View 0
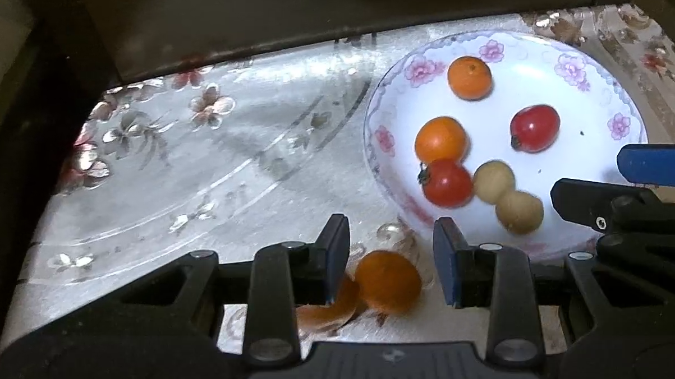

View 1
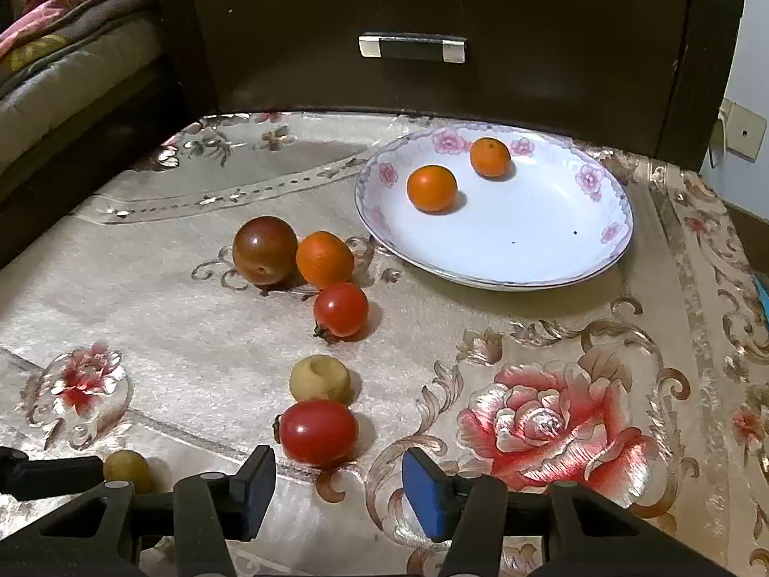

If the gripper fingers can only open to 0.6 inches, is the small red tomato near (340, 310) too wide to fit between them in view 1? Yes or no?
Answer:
yes
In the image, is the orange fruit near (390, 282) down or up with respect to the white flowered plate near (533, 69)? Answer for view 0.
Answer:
down
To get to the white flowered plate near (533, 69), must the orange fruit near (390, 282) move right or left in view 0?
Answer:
right
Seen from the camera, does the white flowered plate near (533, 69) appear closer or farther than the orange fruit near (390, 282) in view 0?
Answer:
farther
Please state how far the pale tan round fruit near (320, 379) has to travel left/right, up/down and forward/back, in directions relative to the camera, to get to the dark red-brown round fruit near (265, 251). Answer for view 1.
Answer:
left by 1.3 inches, up by 2.8 inches, forward by 1.8 inches
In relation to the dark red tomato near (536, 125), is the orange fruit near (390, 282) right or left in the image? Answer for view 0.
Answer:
left
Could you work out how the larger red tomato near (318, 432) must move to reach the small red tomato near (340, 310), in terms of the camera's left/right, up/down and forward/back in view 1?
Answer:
right by 0.4 inches, up by 2.2 inches, forward by 1.7 inches
